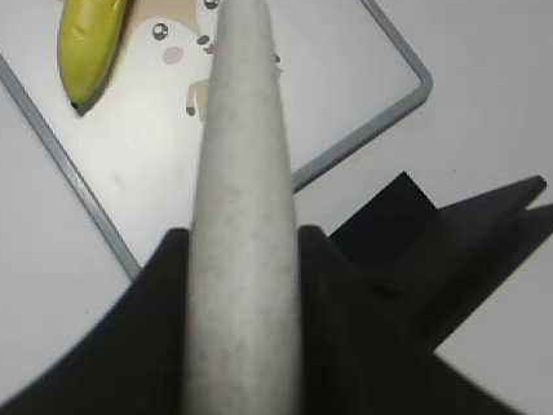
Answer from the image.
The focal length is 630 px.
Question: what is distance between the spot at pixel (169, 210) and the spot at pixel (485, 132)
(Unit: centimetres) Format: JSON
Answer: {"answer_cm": 20.5}

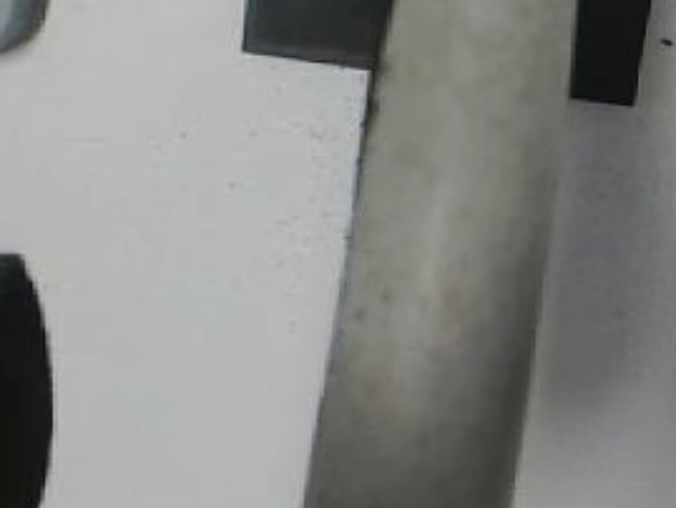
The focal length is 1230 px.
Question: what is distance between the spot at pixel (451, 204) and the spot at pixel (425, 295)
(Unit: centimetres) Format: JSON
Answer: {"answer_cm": 0.8}

